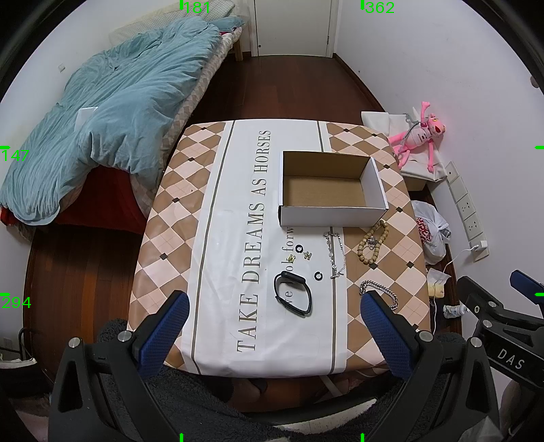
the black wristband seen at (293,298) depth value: 32cm
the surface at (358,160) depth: 36cm
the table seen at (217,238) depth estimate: 37cm
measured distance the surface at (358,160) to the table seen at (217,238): 30cm
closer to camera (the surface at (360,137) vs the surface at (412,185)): The surface at (360,137)
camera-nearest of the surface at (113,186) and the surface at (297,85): The surface at (113,186)
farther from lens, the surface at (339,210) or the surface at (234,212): The surface at (234,212)
